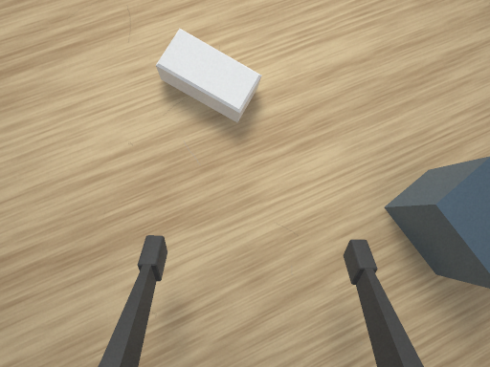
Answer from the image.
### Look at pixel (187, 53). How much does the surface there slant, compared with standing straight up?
approximately 90 deg

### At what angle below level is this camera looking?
approximately 81 deg

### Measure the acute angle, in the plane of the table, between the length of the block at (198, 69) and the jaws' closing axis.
approximately 28 deg

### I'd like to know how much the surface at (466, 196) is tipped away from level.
approximately 0 deg

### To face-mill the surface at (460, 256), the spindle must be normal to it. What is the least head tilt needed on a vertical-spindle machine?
approximately 90 deg

